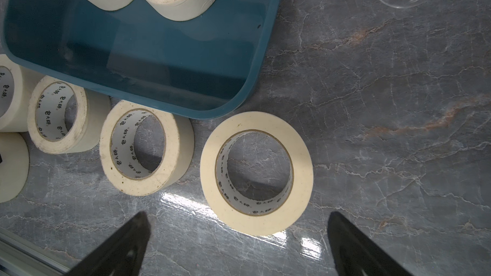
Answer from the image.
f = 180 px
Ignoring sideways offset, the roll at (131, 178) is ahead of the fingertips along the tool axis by 4.0 in.
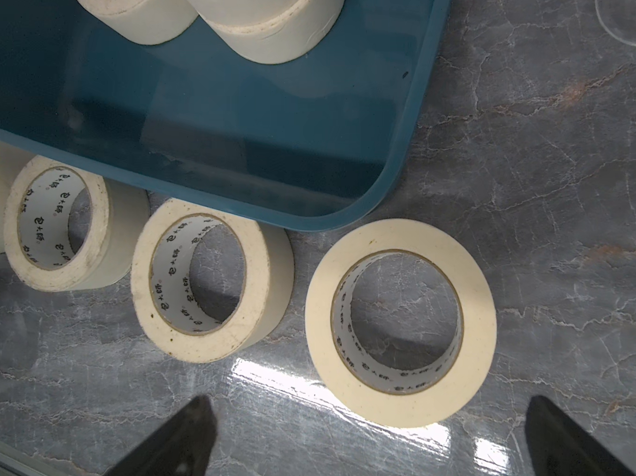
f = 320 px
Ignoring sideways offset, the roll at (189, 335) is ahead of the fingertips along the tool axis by 4.2 in.
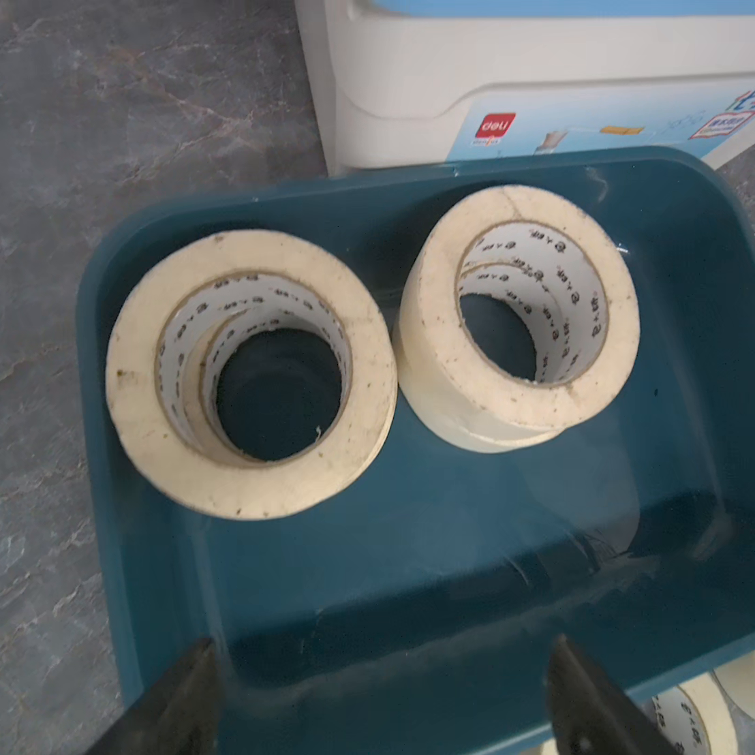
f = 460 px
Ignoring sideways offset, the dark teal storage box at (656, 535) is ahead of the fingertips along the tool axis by 6.3 in.
